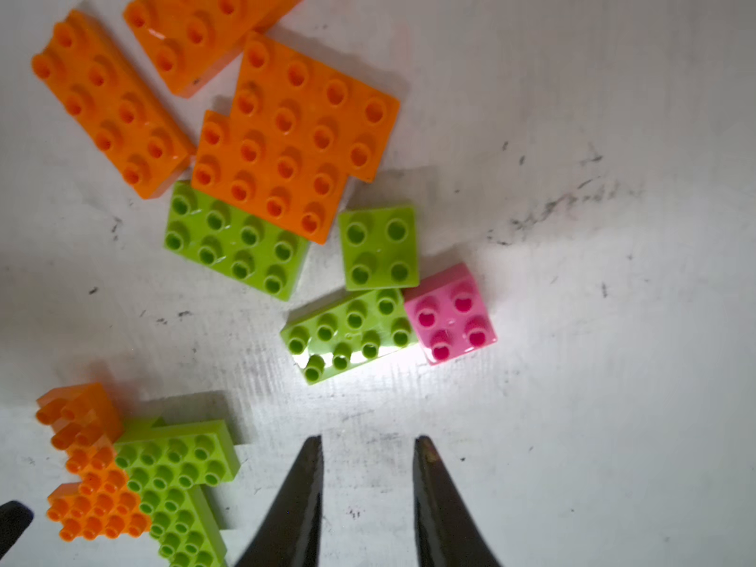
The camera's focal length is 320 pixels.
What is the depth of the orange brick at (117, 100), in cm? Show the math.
True size: about 3.2 cm
Edges: (84, 129), (141, 81)
Size in the image = sqrt((141 - 84)^2 + (129 - 81)^2) = 75 px
Distance from the camera = focal length * true size / size in the image = 320 * 3.2 / 75 = 13.7 cm
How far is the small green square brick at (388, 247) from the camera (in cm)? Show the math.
True size: about 3.1 cm
Edges: (342, 251), (416, 246)
Size in the image = sqrt((416 - 342)^2 + (251 - 246)^2) = 74 px
Distance from the camera = focal length * true size / size in the image = 320 * 3.1 / 74 = 13.4 cm
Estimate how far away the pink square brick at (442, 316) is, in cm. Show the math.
True size: about 3.1 cm
Edges: (414, 328), (482, 300)
Size in the image = sqrt((482 - 414)^2 + (328 - 300)^2) = 74 px
Distance from the camera = focal length * true size / size in the image = 320 * 3.1 / 74 = 13.4 cm
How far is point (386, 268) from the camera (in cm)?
13.4
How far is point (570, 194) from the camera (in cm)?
14.5
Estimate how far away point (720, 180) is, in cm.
13.9
